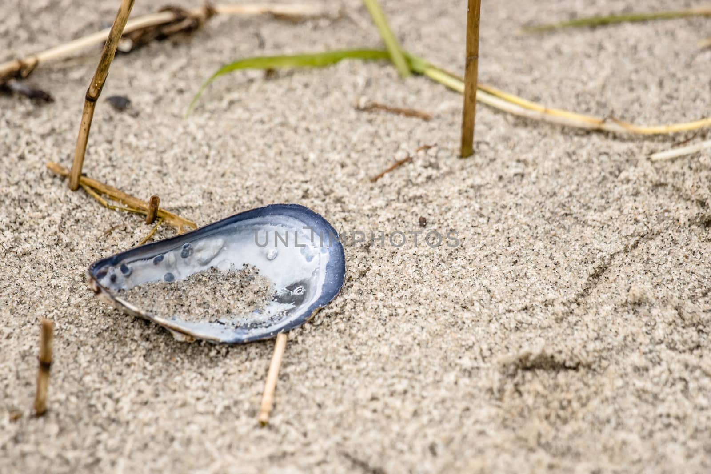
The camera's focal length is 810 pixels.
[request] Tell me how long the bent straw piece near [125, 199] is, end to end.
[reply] 40mm
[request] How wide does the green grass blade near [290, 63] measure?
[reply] 3mm
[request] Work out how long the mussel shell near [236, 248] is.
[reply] 58mm
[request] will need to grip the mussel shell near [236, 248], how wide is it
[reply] 28mm
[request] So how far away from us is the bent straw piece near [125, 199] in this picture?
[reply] 200mm
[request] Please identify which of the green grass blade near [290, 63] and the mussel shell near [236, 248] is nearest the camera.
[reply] The mussel shell
